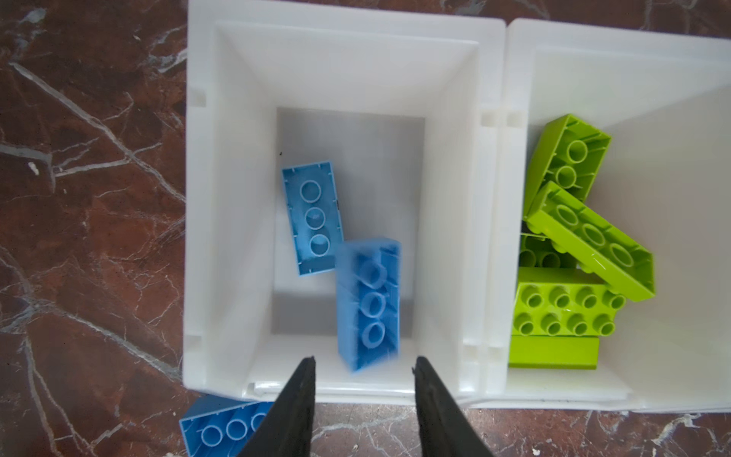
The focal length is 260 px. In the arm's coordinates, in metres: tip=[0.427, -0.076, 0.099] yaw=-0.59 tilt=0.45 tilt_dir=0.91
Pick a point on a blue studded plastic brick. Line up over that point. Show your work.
Blue studded plastic brick: pixel (369, 305)
Spot straight below the gripper: (358, 331)
Error right in the picture ≈ 0.005 m
Error up in the picture ≈ 0.012 m
Picture right, in the arm's axes = (cos(yaw), sin(yaw)) = (cos(-0.59), sin(-0.59)) = (0.831, -0.556)
Picture up, in the arm's axes = (-sin(yaw), cos(yaw)) = (0.556, 0.831)
Move = error right × picture right + error up × picture up = 0.005 × (0.831, -0.556) + 0.012 × (0.556, 0.831) = (0.011, 0.007) m
Target = tip + move = (0.427, -0.076) + (0.011, 0.007) = (0.438, -0.069) m
Length of the move = √(0.011² + 0.007²) = 0.013 m
Lined up to begin with (within 0.02 m)? 0.013 < 0.02, so yes
